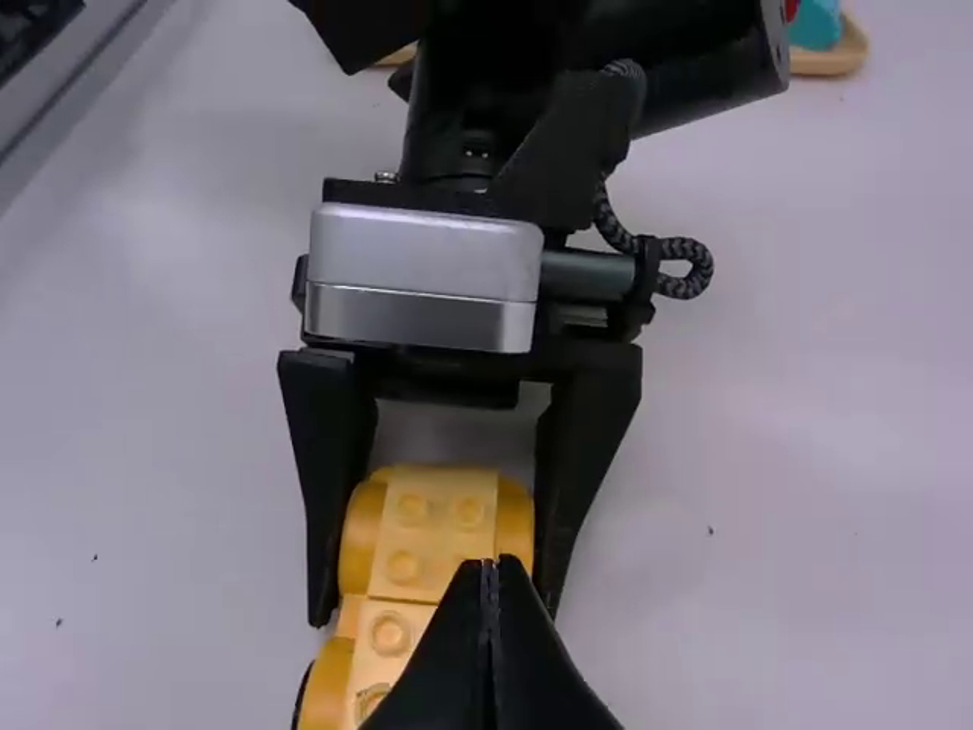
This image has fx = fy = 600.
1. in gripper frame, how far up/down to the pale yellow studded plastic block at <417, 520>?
Down by 0.04 m.
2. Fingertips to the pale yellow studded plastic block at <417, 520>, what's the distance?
0.07 m.
